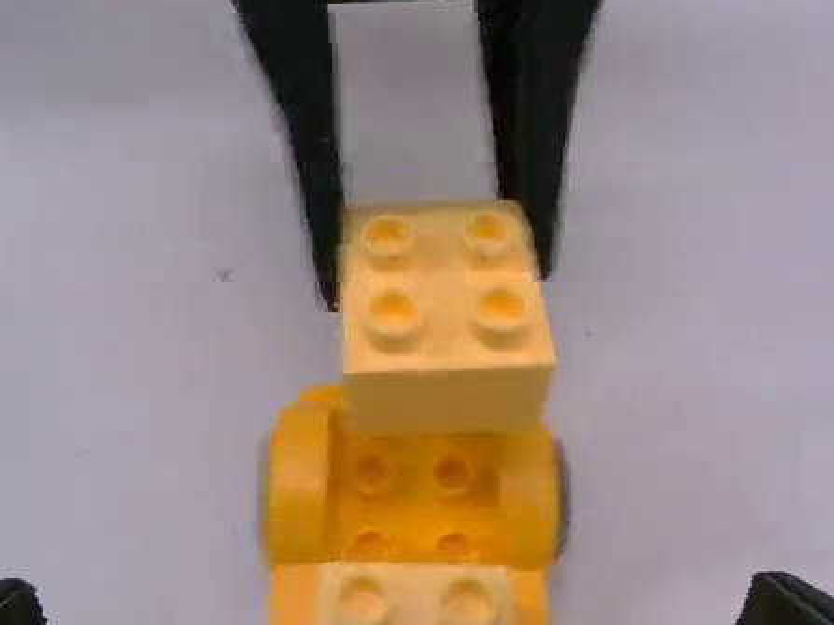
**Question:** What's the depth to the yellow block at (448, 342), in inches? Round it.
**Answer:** About 4 inches

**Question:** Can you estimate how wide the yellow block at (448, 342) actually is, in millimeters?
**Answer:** About 31 millimeters

